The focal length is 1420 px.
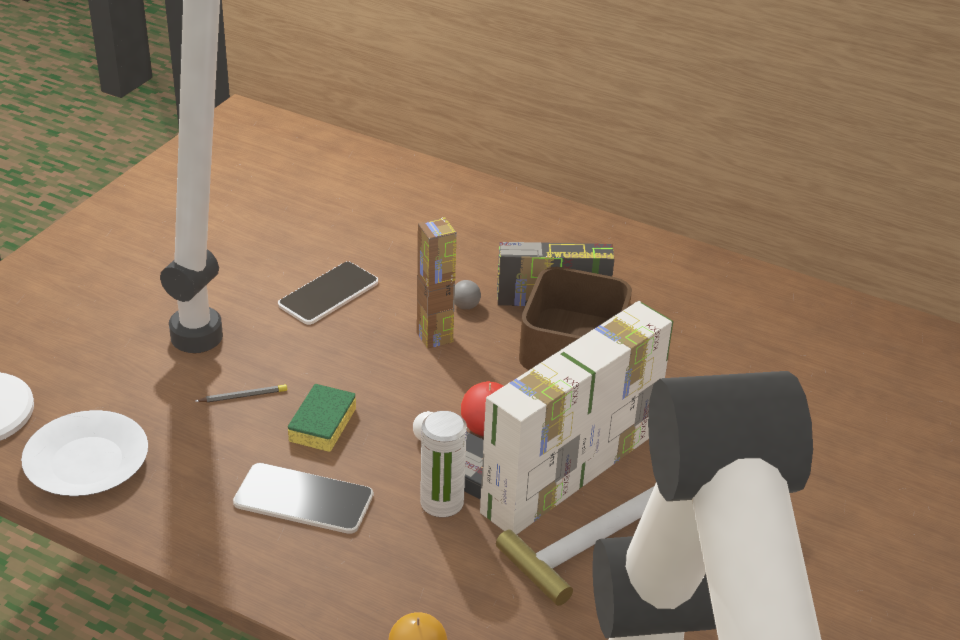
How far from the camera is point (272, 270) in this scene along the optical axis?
2.12 meters

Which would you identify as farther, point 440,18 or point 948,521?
point 440,18

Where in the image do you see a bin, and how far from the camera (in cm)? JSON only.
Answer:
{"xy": [567, 310], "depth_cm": 206.3}

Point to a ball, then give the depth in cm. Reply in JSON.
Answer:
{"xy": [467, 294], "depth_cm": 203.2}

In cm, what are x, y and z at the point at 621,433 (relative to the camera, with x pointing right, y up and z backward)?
(17.8, -14.3, -179.3)

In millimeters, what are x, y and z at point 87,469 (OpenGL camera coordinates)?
(-489, -186, -1771)

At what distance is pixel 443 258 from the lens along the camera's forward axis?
1901mm

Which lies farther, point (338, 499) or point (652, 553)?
point (338, 499)

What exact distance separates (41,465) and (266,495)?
286 millimetres

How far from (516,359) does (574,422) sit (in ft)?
0.99

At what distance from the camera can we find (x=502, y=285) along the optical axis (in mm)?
2048

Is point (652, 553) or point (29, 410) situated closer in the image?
point (652, 553)

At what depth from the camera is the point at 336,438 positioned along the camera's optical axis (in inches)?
71.93

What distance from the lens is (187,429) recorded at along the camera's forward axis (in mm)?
1841

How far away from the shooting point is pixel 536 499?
5.611 ft

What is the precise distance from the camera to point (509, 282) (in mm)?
2045

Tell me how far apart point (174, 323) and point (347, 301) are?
9.95 inches

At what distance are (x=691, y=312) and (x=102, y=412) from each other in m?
0.84

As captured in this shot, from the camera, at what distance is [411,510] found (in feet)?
5.71
